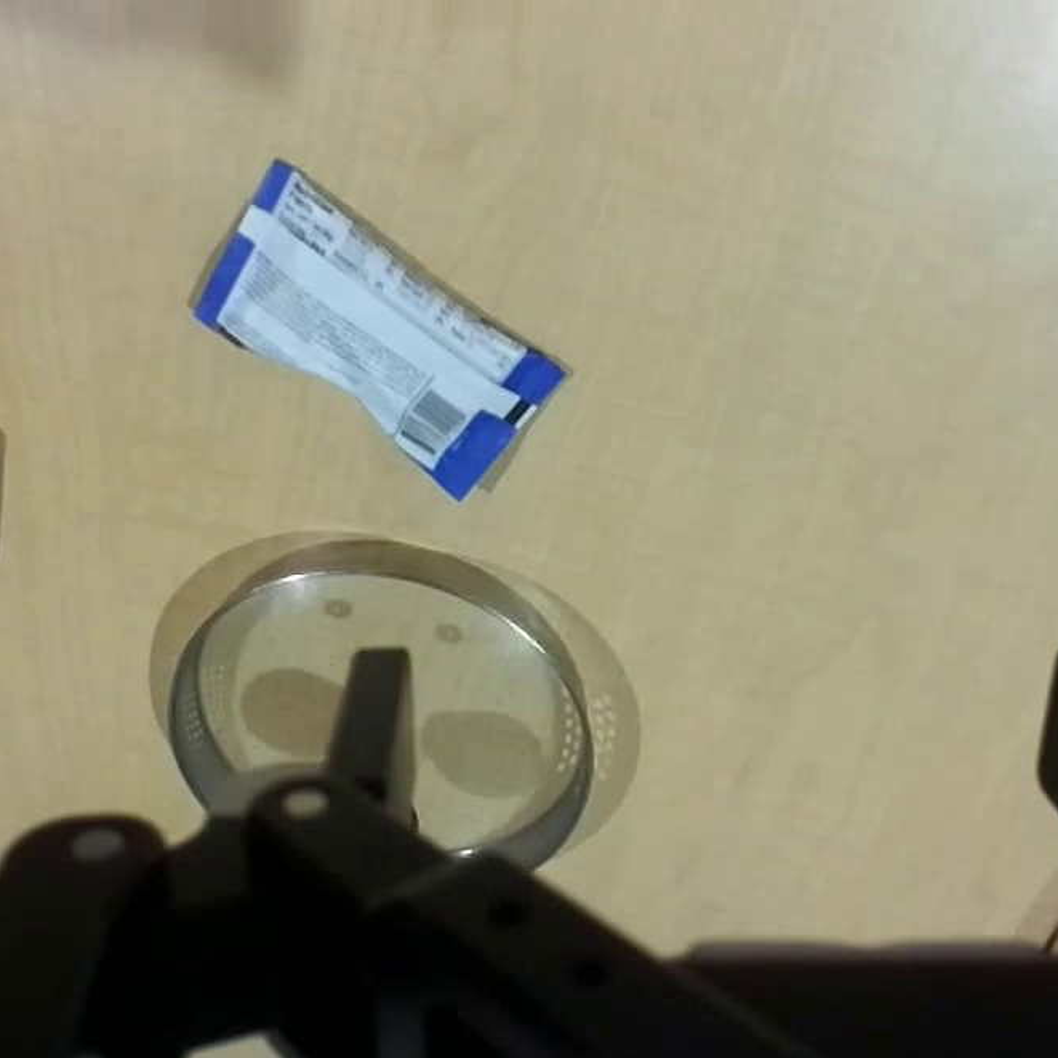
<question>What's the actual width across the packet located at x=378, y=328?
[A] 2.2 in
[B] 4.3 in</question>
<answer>[A] 2.2 in</answer>
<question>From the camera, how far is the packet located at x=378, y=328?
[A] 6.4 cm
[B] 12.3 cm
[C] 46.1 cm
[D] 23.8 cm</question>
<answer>[C] 46.1 cm</answer>
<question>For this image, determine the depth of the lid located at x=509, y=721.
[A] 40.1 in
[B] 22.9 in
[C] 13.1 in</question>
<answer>[B] 22.9 in</answer>
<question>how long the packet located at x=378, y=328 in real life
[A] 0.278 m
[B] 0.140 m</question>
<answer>[B] 0.140 m</answer>
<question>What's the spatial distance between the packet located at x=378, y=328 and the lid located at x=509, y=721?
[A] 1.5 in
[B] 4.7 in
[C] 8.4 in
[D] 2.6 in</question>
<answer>[C] 8.4 in</answer>
